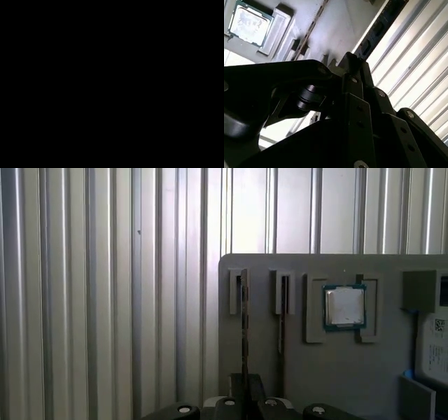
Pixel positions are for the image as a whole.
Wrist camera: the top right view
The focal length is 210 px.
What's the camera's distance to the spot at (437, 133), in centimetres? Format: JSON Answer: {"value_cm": 30.4}
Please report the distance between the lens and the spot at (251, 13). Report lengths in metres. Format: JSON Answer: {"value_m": 0.205}
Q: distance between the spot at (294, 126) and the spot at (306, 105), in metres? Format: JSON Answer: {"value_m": 0.209}
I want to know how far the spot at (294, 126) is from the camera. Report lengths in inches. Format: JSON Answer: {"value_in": 12.0}
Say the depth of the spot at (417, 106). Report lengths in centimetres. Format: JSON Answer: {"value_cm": 27.9}
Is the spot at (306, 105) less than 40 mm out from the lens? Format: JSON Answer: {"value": false}
